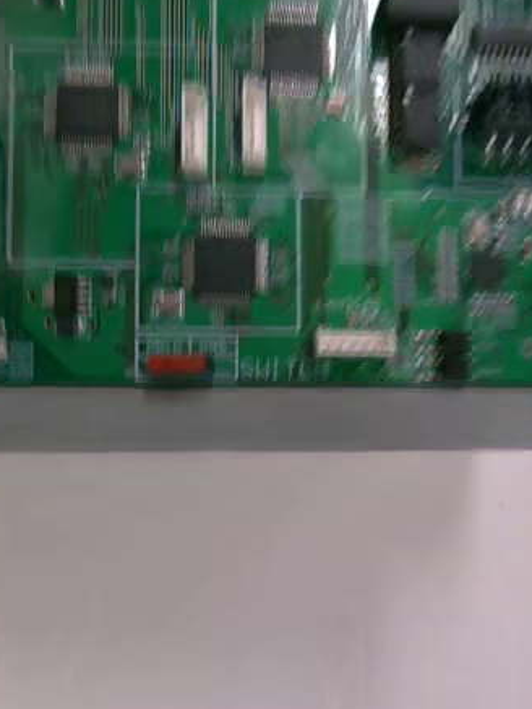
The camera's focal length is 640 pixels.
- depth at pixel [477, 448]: 10.7cm.
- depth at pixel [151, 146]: 11.0cm.
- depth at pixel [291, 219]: 10.9cm.
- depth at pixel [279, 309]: 10.7cm.
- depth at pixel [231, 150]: 11.0cm.
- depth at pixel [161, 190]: 10.9cm.
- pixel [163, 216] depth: 10.8cm.
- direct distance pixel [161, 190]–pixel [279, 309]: 2.8cm.
